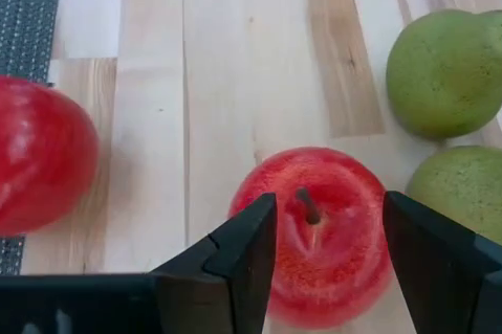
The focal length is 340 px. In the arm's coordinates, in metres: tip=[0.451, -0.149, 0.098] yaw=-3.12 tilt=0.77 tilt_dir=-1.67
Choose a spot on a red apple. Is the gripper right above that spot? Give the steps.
Red apple: pixel (317, 235)
Where the gripper would land: (315, 226)
Gap right in the image ≈ 0.001 m
Gap up in the image ≈ -0.003 m
Image right, in the arm's axes = (cos(yaw), sin(yaw)) = (cos(-3.12), sin(-3.12)) = (-1.000, -0.022)
Image up, in the arm's axes = (-sin(yaw), cos(yaw)) = (0.022, -1.000)
Move = gap right × image right + gap up × image up = 0.001 × (-1.000, -0.022) + (-0.003) × (0.022, -1.000) = (-0.001, 0.003) m
Target = tip + move = (0.451, -0.149) + (-0.001, 0.003) = (0.450, -0.146) m
Distance to move = √((-0.001)² + 0.003²) = 0.003 m
Lined up (within 0.02 m)? 0.003 < 0.02, so yes
